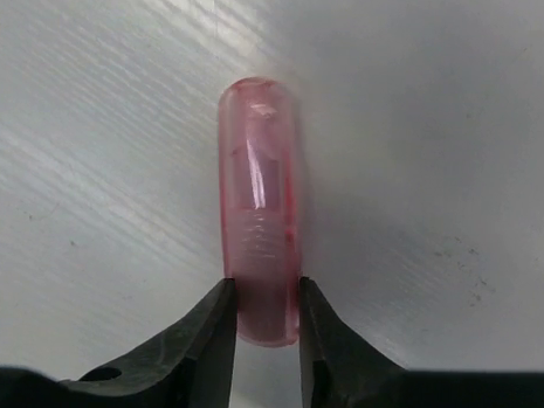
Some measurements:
Out of pixel (355, 241) and pixel (172, 0), which is closer in? Answer in a sentence.
Between pixel (355, 241) and pixel (172, 0), the one that comes first in depth is pixel (172, 0).
how far away is pixel (155, 385) from the camera in this shot
Answer in a sentence.
The photo places pixel (155, 385) at a depth of 6.4 cm.
What's the range from the camera to pixel (218, 63)? Answer in a sentence.
Measured from the camera, pixel (218, 63) is 13.5 cm away.
Please compute the straight-line distance between pixel (155, 385) and pixel (172, 0). Answer in a sentence.
distance from pixel (155, 385) to pixel (172, 0) is roughly 10.6 cm
Can you tell how far pixel (239, 53) is from the camera? Answer in a sentence.
The estimated depth of pixel (239, 53) from the camera is 13.4 cm.
Estimate, in the real 3D scene, the distance from pixel (352, 102) to pixel (218, 63). Answer in a sentence.
The distance separating pixel (352, 102) and pixel (218, 63) is roughly 4.1 cm.
